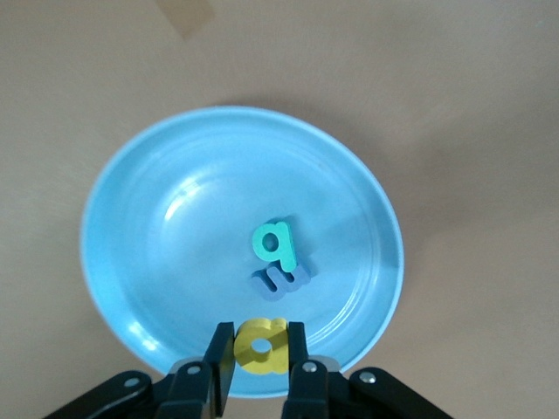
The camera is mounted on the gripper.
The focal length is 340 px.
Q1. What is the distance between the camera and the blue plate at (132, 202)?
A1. 21.1 cm, roughly.

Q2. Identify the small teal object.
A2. It is a toy letter that looks like a q or an a.

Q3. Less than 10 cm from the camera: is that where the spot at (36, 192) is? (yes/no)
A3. No

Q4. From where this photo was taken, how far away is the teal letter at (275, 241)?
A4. Maybe 20.2 cm.

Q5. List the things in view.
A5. Plate, three toy letters, black gripper, beige surface

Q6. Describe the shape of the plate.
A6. The plate is round.

